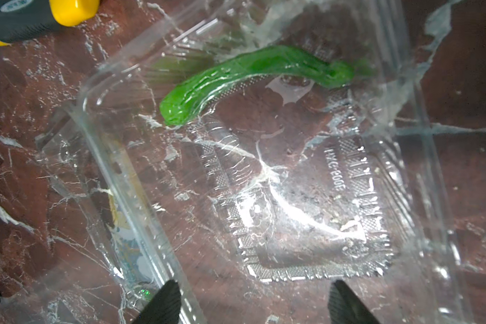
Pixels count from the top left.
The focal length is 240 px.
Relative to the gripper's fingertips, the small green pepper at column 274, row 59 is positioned 1.0 cm to the right, 7.3 cm up and 7.0 cm forward.
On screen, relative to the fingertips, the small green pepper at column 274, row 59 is higher.
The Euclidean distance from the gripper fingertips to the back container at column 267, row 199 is 6.8 cm.
